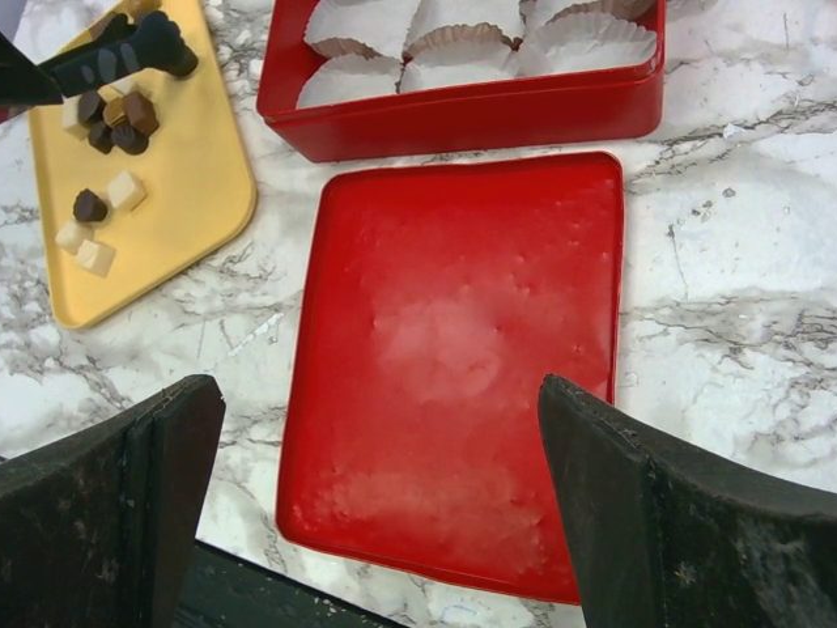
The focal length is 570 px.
The red lid has a width of 20 cm.
Comparing the red lid with the red box at (587, 105), the nearer to the camera is the red box.
By my estimate, the yellow tray is 47 cm from the camera.
